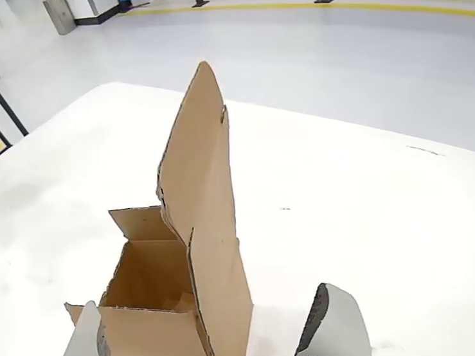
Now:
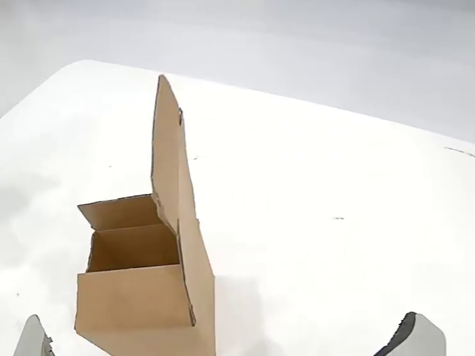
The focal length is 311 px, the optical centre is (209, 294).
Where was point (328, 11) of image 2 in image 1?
[375, 44]
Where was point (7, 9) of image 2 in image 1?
[83, 44]
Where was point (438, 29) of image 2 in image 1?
out of view
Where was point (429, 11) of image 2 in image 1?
out of view
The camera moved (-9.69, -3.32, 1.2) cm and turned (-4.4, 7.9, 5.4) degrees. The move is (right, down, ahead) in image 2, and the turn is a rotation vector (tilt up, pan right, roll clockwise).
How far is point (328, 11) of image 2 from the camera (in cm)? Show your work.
Same point in image 1: (375, 44)
Lens distortion: too large to triangulate
Depth: about 165.7 cm
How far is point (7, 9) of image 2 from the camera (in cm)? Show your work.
Same point in image 1: (83, 44)
Lens distortion: too large to triangulate
Depth: about 265.7 cm
